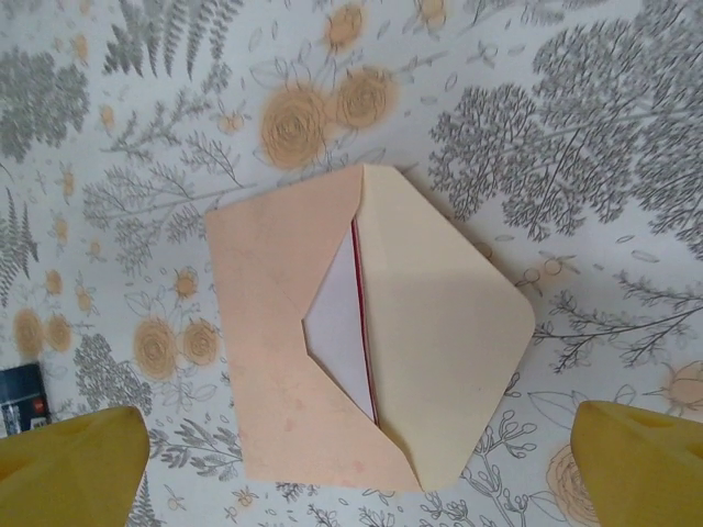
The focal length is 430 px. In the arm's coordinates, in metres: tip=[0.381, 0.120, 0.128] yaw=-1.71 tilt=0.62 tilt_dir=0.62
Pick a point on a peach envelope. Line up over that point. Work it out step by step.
Peach envelope: at (450, 326)
Going straight down, the gripper lands at: (465, 339)
Gap right in the picture: about -0.007 m
Gap up in the picture: about 0.005 m
Picture right, in the arm's axes = (cos(yaw), sin(yaw)) = (cos(-1.71), sin(-1.71)) = (-0.139, -0.990)
Picture up, in the arm's axes = (-sin(yaw), cos(yaw)) = (0.990, -0.139)
Move = gap right * picture right + gap up * picture up = -0.007 * (-0.139, -0.990) + 0.005 * (0.990, -0.139) = (0.006, 0.006) m
New position = tip + move = (0.381, 0.120) + (0.006, 0.006) = (0.387, 0.126) m
Distance to move = sqrt(0.006^2 + 0.006^2) = 0.008 m
Lined up before moving (within 0.02 m)? 0.008 < 0.02, so yes
